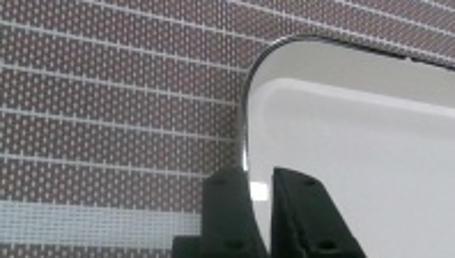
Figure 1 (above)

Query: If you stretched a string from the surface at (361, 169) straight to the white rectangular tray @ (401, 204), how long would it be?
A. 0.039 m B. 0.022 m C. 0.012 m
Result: B. 0.022 m
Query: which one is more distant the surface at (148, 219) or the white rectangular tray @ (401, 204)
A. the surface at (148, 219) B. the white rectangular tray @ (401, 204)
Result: B. the white rectangular tray @ (401, 204)
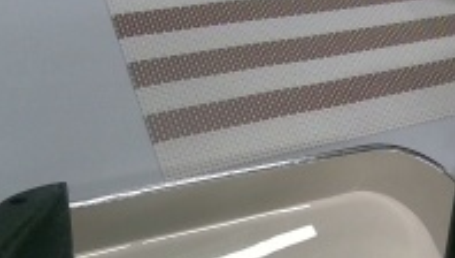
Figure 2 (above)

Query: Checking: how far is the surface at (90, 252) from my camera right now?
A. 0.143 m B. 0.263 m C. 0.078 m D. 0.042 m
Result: A. 0.143 m
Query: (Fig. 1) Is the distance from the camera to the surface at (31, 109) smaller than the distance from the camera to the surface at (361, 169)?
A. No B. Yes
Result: B. Yes
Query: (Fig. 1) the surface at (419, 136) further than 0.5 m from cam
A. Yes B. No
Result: B. No
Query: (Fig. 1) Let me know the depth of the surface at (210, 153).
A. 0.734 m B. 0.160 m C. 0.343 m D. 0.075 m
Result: B. 0.160 m
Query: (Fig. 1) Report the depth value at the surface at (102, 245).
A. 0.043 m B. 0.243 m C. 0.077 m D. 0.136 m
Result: D. 0.136 m
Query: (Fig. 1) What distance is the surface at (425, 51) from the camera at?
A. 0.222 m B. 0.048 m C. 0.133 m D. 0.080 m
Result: A. 0.222 m
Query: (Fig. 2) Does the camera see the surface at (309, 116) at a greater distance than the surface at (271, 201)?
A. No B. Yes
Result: B. Yes
